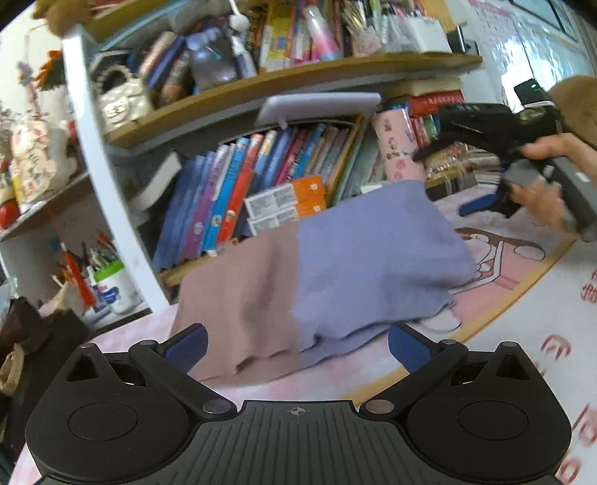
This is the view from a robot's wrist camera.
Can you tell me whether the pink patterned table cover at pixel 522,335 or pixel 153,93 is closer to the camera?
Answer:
pink patterned table cover at pixel 522,335
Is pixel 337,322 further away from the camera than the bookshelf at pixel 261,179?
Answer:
no
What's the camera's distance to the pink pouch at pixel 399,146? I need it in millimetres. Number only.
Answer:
481
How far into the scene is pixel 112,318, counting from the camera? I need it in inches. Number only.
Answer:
18.8
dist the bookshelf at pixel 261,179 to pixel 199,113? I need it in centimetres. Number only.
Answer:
18.0
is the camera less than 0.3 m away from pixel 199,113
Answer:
no
